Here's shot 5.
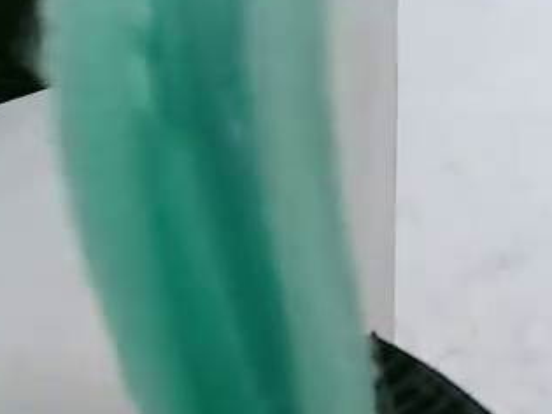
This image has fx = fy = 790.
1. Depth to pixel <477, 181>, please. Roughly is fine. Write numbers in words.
thirty-five centimetres
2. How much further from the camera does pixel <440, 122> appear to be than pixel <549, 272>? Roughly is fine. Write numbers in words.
nine centimetres
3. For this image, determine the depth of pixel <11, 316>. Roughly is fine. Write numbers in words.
thirty-four centimetres
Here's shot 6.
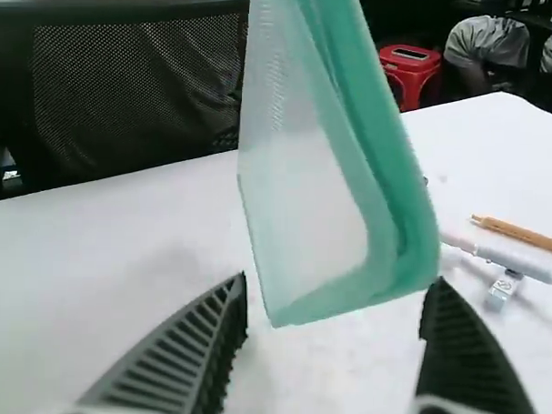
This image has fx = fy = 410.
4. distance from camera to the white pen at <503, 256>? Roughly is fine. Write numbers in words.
thirty-six centimetres
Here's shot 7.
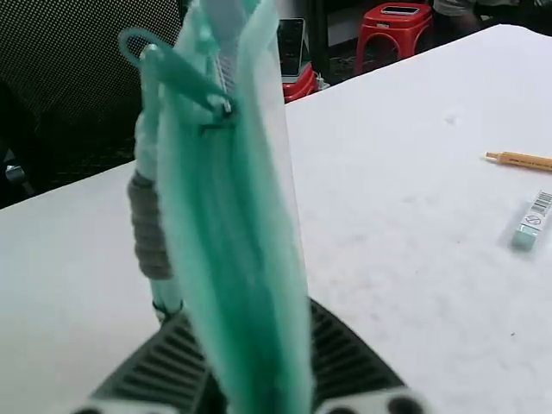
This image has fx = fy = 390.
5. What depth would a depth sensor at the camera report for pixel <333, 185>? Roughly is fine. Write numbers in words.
thirty-seven centimetres
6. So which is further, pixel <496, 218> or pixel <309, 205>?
pixel <309, 205>
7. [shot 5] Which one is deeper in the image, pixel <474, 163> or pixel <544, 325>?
pixel <474, 163>
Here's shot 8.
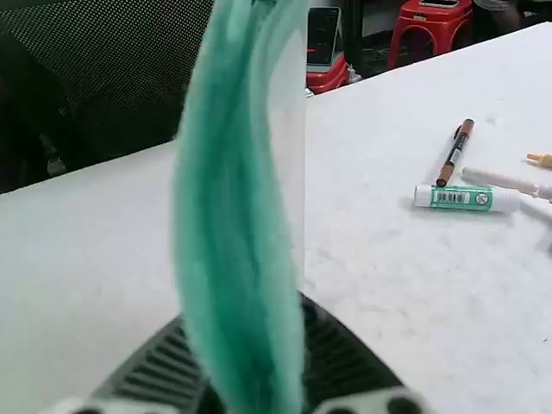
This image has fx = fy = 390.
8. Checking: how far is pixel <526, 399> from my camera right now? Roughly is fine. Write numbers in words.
twenty-one centimetres
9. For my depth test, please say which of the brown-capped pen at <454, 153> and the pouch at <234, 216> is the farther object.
the brown-capped pen
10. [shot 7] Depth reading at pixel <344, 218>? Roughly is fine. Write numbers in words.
thirty-four centimetres
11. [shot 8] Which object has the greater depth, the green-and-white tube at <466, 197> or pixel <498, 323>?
the green-and-white tube at <466, 197>
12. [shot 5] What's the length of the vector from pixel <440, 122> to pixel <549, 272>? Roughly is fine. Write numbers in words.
eleven centimetres
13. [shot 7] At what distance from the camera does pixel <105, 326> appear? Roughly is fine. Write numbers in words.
twenty-nine centimetres
